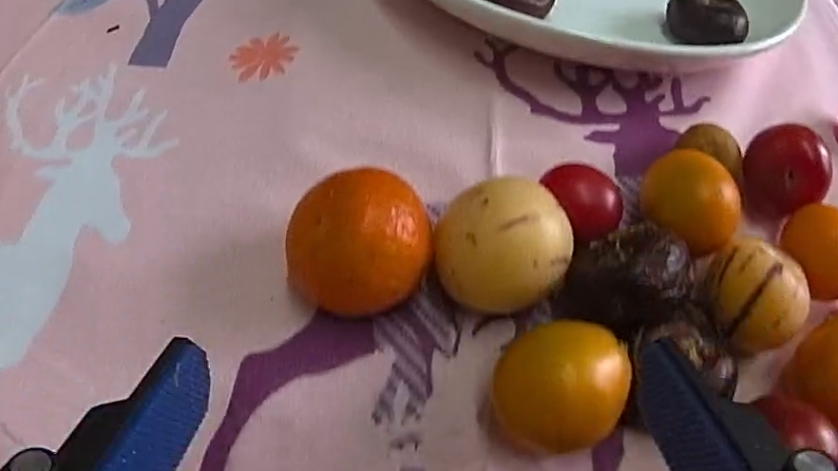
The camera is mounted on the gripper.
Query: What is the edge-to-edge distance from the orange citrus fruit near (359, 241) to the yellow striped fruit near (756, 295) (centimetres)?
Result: 8.6cm
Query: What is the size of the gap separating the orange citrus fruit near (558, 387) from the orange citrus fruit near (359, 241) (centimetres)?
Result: 3.3cm
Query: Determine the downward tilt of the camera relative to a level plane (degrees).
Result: 57°
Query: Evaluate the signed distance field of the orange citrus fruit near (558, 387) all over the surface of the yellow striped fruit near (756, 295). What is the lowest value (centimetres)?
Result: 4.0cm
